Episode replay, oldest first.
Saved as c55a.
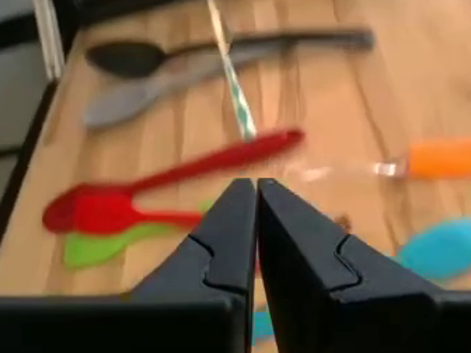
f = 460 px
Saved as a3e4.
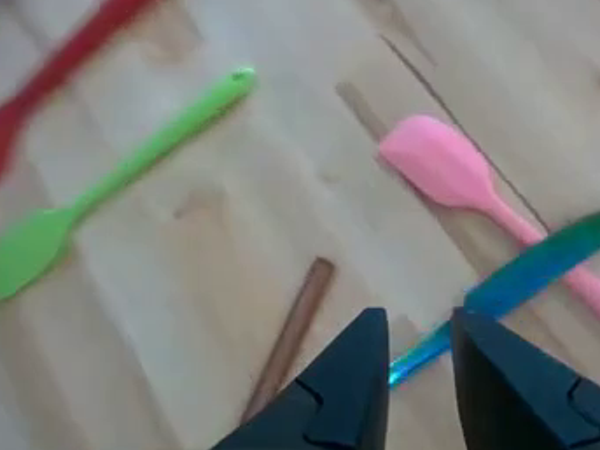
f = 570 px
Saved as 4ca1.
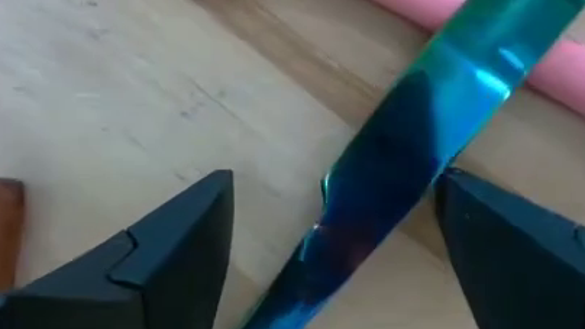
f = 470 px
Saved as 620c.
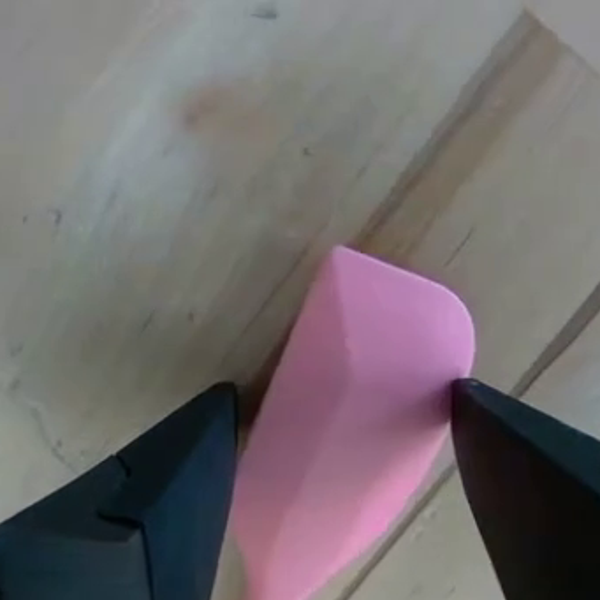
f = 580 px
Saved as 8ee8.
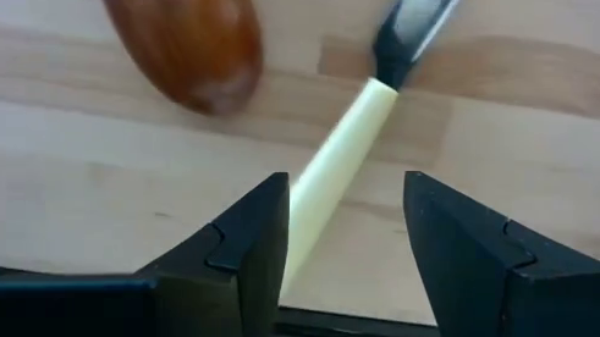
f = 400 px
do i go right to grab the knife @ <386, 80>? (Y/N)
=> Y
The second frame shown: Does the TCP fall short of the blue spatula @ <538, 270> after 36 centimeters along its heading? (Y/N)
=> N
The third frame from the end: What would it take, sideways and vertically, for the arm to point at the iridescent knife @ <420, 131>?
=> 1.1 centimeters to the right and 2.3 centimeters up
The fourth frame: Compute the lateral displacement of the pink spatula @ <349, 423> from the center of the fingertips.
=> 0.3 centimeters to the left
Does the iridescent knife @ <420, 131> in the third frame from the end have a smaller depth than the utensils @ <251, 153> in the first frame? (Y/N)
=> Y
